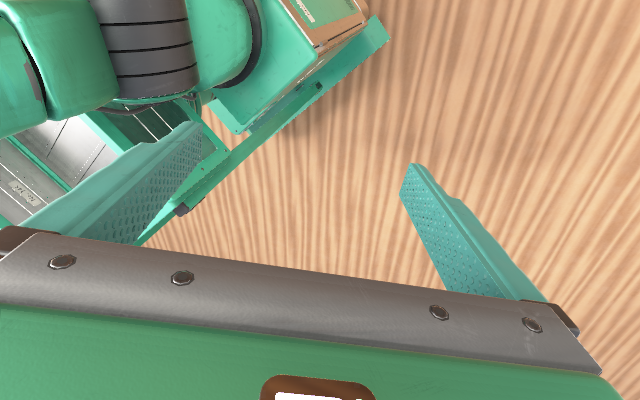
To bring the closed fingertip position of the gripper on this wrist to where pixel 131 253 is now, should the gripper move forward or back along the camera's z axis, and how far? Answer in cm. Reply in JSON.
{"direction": "back", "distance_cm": 13.3}

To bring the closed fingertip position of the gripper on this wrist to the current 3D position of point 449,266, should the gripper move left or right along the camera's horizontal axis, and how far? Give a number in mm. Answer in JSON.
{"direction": "right", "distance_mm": 65}

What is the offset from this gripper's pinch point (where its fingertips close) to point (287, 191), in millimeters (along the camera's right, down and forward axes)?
(-159, -19, 1480)

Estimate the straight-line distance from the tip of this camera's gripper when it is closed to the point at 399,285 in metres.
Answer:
0.14

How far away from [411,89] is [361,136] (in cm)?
27.7

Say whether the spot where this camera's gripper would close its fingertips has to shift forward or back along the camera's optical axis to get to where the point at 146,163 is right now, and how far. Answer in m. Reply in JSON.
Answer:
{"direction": "back", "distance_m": 0.073}

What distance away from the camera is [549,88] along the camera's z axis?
1109 millimetres

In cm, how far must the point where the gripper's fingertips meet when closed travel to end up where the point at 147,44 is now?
26.0

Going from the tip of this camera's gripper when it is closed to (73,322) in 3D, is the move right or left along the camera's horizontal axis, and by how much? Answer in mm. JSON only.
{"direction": "left", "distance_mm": 33}

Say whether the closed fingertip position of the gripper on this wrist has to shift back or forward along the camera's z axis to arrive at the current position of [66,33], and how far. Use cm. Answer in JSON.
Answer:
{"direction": "forward", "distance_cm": 7.7}

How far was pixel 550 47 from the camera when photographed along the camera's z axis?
1049mm

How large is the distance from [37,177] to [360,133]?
42.22 inches

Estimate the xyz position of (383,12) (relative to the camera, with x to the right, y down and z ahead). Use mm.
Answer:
(220, -650, 1133)

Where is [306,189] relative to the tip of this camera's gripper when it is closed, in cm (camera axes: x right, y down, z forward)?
(-5.9, -2.8, 143.7)

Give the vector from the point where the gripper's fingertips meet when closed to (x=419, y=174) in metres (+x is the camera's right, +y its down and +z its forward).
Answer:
(0.067, 0.010, -0.015)

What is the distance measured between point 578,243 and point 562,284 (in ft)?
0.80

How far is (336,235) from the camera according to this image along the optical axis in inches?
68.88

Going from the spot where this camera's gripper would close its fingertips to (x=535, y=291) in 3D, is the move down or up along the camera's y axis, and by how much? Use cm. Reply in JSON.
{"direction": "down", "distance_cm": 5.6}

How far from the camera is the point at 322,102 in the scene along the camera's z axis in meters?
1.37

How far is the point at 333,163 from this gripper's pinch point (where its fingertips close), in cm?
131.9
